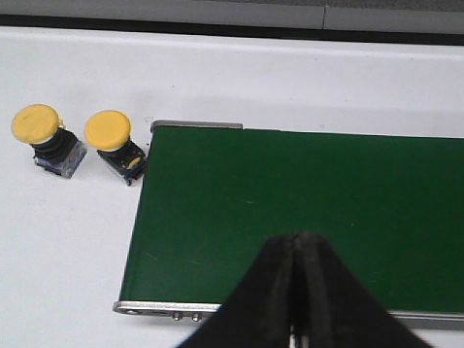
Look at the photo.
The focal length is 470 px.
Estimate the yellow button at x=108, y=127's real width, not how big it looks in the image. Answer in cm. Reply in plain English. I'd put it at 3.6 cm.
